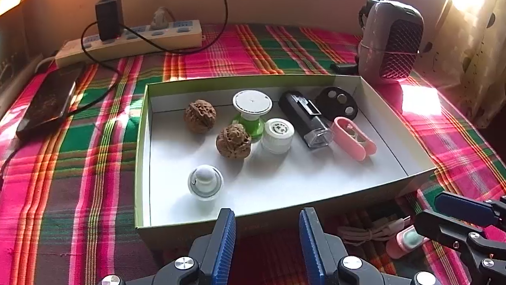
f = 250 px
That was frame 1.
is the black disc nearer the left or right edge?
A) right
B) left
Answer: A) right
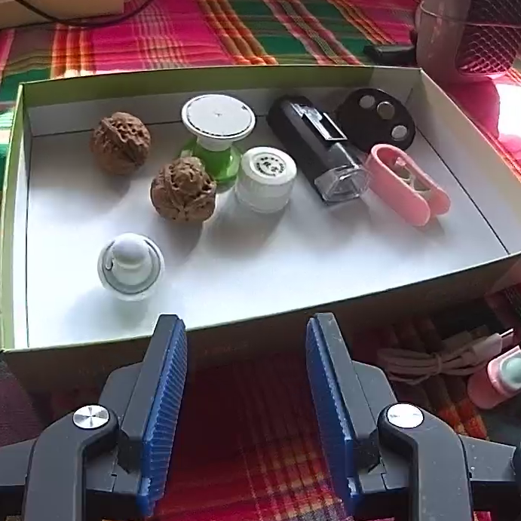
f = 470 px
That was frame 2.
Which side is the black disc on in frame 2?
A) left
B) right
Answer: B) right
